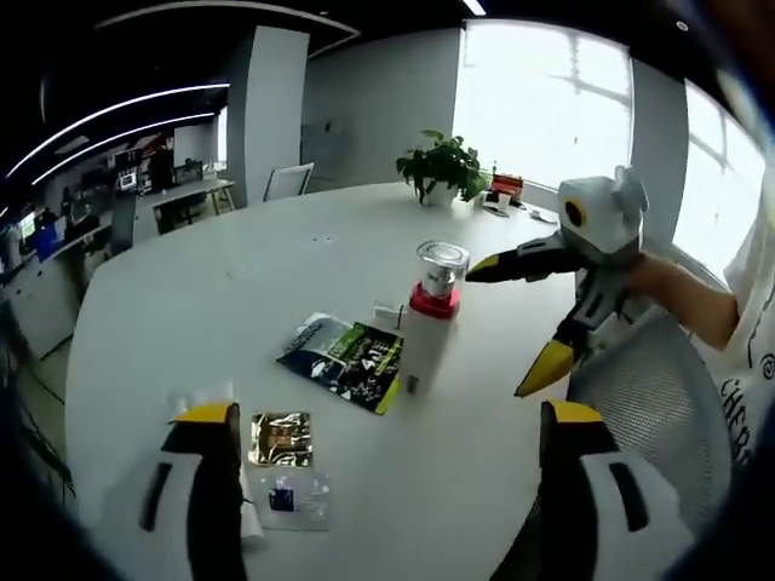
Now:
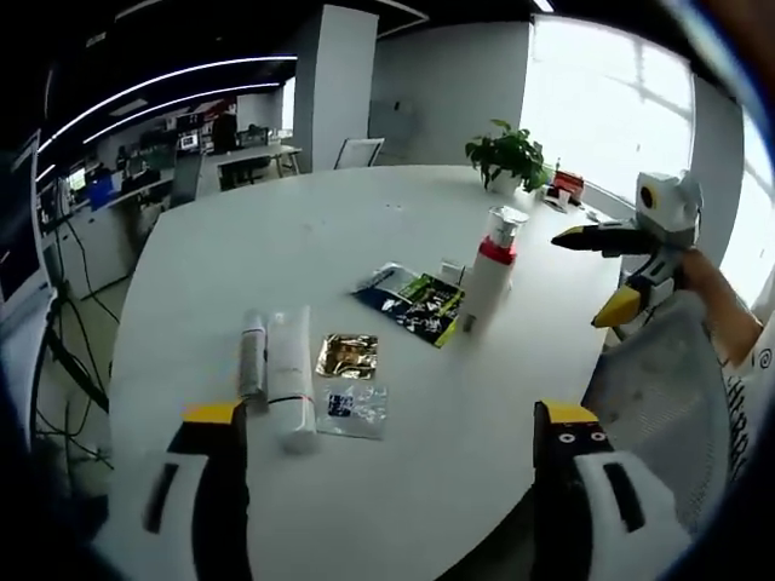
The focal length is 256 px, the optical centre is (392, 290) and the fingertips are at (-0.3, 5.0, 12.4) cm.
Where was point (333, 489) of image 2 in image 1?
out of view
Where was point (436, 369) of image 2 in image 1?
[380, 442]
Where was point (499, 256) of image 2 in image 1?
[436, 310]
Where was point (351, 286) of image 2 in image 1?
[276, 349]
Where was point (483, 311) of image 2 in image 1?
[424, 372]
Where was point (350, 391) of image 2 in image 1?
[289, 482]
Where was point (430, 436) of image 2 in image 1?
[384, 520]
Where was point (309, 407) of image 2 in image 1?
[248, 509]
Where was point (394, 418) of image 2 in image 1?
[340, 505]
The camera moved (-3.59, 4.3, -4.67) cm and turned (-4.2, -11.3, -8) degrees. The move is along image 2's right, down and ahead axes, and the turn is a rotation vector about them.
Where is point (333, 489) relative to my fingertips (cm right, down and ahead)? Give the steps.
Same point in image 1: out of view, so can't triangulate
Estimated depth ≈ 15.9 cm
Right of the camera ≈ -4.8 cm
Down from the camera ≈ 16.4 cm
From the fingertips = (right, down, depth) − fingertips = (-4.8, 16.4, 15.9) − (-0.3, 5.0, 12.4) = (-4.5, 11.4, 3.5) cm
Is that point where the fingertips would close? no
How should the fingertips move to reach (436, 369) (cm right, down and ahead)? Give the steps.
Same point in image 1: (380, 442)
Lens distortion: too large to triangulate
Estimated depth ≈ 27.2 cm
Right of the camera ≈ 4.9 cm
Down from the camera ≈ 8.9 cm
From the fingertips = (right, down, depth) − fingertips = (4.9, 8.9, 27.2) − (-0.3, 5.0, 12.4) = (5.2, 3.9, 14.8) cm
Is that point where the fingertips would close? no
